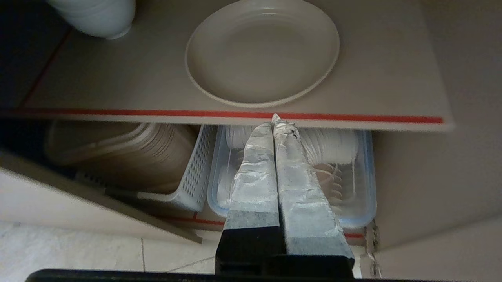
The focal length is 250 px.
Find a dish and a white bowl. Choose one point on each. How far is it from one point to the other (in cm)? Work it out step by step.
Dish: at (261, 51), depth ≈ 36.1 cm
White bowl: at (93, 15), depth ≈ 36.8 cm
Difference in the image plane ≈ 25.2 cm
Depth difference = 36.8 − 36.1 = 0.7 cm
Straight-line distance = √(difference in the image plane² + depth difference²) = √(25.2² + 0.7²) = 25.2 cm
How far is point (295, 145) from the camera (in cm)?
10.8
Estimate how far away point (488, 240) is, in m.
0.214
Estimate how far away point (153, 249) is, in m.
0.739
